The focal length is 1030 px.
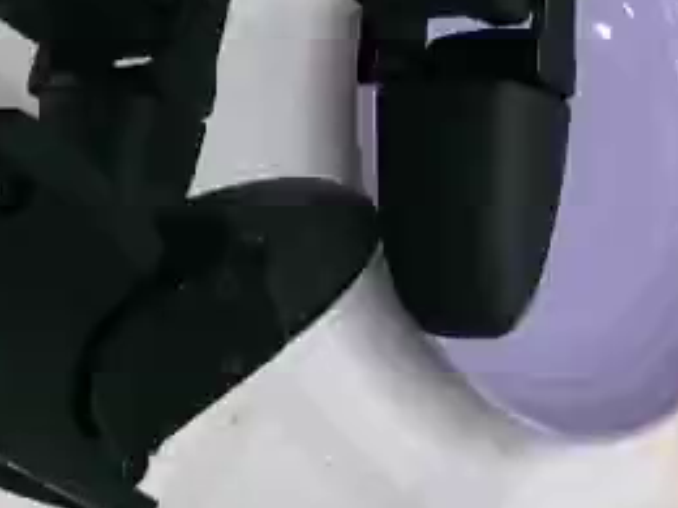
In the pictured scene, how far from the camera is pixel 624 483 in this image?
1.204ft

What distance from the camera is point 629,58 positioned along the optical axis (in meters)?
0.36

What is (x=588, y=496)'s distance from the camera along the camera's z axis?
1.167 ft

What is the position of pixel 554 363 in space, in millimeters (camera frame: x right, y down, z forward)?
(71, 36, 339)

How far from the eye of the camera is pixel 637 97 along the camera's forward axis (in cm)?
36.2

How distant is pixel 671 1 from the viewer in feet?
1.21

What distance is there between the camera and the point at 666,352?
14.19 inches

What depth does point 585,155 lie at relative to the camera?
347 millimetres

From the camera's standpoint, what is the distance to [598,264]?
351mm

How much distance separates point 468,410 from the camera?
0.32 m
